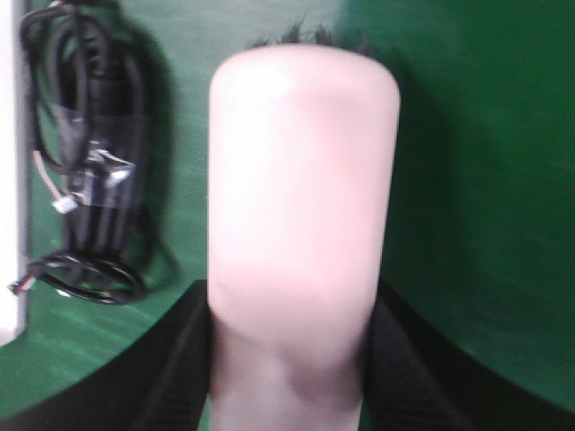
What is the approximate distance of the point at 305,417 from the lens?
0.297ft

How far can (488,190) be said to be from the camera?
158mm

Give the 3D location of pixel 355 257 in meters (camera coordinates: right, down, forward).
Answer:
(0.016, 0.013, 0.100)

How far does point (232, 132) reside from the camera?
96mm

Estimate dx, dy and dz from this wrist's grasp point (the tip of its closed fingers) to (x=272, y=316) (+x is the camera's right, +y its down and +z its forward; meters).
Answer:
(-0.003, -0.004, -0.022)

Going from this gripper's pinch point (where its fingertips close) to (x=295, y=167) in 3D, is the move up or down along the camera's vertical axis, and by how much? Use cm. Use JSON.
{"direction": "up", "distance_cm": 3.7}

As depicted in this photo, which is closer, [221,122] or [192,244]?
[221,122]

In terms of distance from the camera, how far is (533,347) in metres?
0.171

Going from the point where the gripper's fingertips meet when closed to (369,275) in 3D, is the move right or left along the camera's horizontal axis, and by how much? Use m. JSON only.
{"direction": "right", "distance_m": 0.020}

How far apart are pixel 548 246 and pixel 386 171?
9.1 cm

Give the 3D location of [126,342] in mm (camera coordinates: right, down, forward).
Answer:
(-78, 70, 220)

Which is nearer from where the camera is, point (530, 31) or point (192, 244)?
point (530, 31)

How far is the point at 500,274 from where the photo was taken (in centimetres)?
16.6

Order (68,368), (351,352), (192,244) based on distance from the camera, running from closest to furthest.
(351,352), (192,244), (68,368)

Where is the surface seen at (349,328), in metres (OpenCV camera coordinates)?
(0.015, 0.030, 0.104)

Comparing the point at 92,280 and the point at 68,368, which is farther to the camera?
the point at 68,368

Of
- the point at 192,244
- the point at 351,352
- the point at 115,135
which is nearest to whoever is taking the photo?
the point at 351,352

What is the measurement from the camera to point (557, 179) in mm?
151

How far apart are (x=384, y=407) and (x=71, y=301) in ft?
0.583

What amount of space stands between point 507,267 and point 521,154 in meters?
0.042

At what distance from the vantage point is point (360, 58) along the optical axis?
97mm

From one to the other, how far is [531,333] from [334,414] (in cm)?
10.2

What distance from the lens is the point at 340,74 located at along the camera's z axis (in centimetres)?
9.2

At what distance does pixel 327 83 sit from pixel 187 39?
98 millimetres

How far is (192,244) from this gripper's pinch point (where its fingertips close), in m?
0.085

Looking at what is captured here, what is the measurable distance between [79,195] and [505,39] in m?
0.160

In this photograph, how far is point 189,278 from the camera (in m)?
0.200
